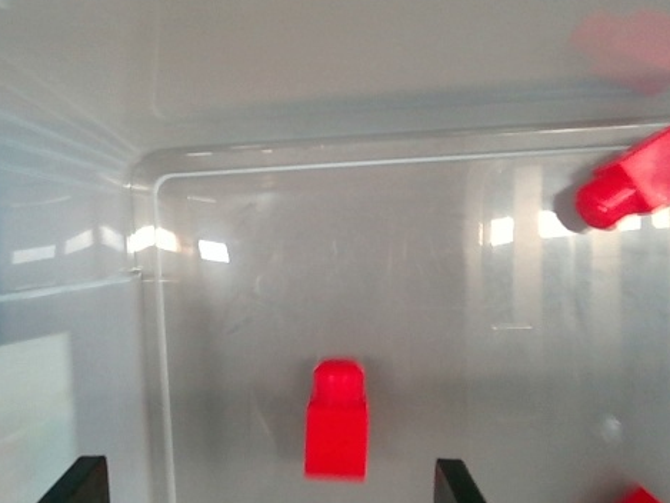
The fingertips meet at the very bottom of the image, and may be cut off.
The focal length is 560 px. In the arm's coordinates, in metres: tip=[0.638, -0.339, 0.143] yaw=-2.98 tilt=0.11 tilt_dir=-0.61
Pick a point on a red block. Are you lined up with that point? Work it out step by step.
Red block: at (337, 425)
Going straight down, the gripper lands at: (305, 400)
Error right in the image ≈ 0.017 m
Error up in the image ≈ -0.011 m
Image right, in the arm's axes = (cos(yaw), sin(yaw)) = (cos(-2.98), sin(-2.98)) = (-0.987, -0.161)
Image up, in the arm's axes = (-sin(yaw), cos(yaw)) = (0.161, -0.987)
Move = error right * image right + error up * image up = 0.017 * (-0.987, -0.161) + (-0.011) * (0.161, -0.987) = (-0.019, 0.008) m
Target = tip + move = (0.638, -0.339) + (-0.019, 0.008) = (0.619, -0.331) m
Length of the move = sqrt((-0.019)^2 + 0.008^2) = 0.021 m
Lined up (within 0.02 m)? 0.021 >= 0.02, so no
